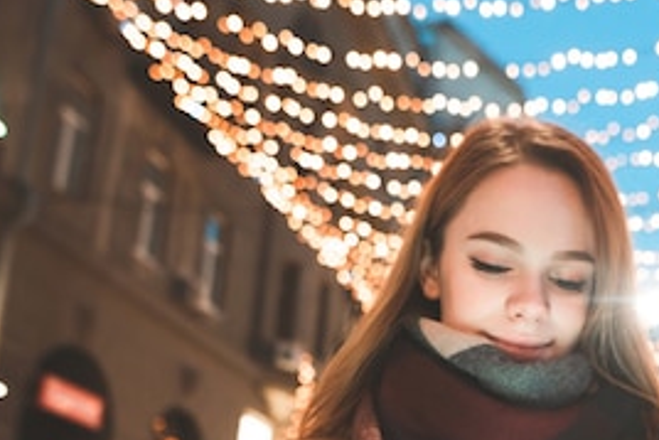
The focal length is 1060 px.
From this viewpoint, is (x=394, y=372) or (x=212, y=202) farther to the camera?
(x=212, y=202)

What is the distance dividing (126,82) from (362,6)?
838 cm

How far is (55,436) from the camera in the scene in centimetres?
1735

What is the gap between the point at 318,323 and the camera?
1087 inches

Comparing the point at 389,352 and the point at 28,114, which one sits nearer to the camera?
the point at 389,352

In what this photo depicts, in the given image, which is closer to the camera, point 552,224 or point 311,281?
point 552,224

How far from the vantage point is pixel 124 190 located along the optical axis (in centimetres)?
1812

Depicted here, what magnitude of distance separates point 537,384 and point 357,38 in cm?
2794

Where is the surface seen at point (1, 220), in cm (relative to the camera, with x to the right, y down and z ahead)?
(-410, 5, 1441)

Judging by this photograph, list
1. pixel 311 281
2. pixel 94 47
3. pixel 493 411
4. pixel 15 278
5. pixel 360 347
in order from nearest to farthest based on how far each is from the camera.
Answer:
pixel 493 411, pixel 360 347, pixel 15 278, pixel 94 47, pixel 311 281

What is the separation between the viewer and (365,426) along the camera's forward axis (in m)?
1.57

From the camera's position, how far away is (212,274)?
22.0 metres

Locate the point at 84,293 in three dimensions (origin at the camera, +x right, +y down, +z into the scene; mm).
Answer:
(-3575, 1134, 16512)

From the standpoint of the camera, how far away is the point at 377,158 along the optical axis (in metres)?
11.7

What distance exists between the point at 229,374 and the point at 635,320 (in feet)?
68.4

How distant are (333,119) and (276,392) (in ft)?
41.6

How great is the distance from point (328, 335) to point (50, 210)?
1375cm

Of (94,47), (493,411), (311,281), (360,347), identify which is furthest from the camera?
(311,281)

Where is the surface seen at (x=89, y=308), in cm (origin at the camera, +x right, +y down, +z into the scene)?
(-352, 136, 1654)

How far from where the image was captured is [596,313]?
1680mm

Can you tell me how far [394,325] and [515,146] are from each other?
14.4 inches

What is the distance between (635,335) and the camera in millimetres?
1688

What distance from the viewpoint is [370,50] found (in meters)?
29.9
